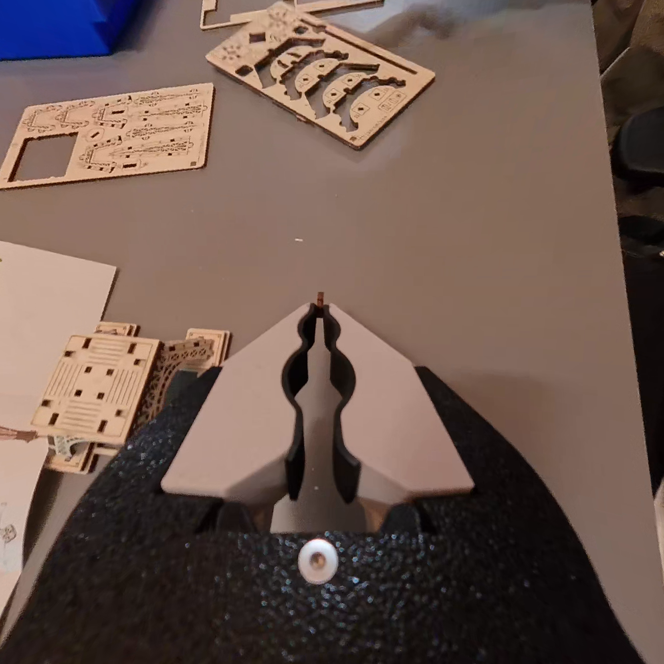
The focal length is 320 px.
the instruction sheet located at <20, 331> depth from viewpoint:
175 millimetres
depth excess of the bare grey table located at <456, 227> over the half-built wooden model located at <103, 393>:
64 millimetres
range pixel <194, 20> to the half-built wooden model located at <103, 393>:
359 millimetres
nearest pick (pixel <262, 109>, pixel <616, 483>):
pixel <616, 483>
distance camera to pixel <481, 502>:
63 millimetres
